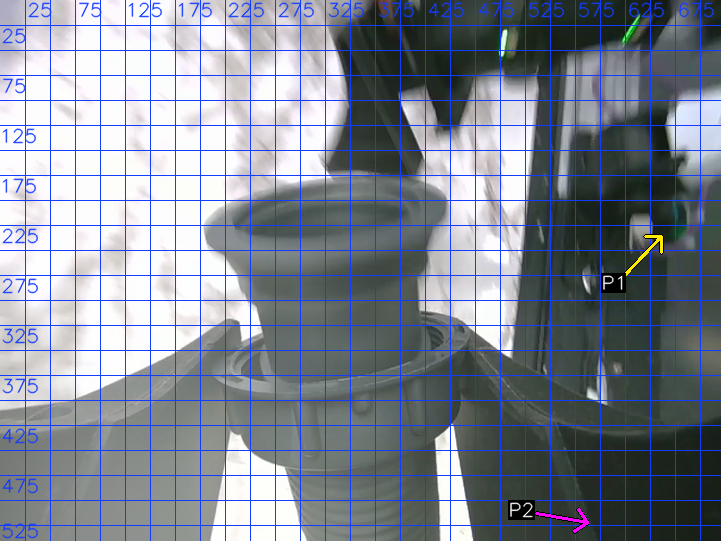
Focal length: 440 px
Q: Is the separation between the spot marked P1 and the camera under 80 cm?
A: yes
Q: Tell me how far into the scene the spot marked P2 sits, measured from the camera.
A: roughly 6.2 cm
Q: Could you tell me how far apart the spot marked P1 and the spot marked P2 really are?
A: roughly 54.3 cm
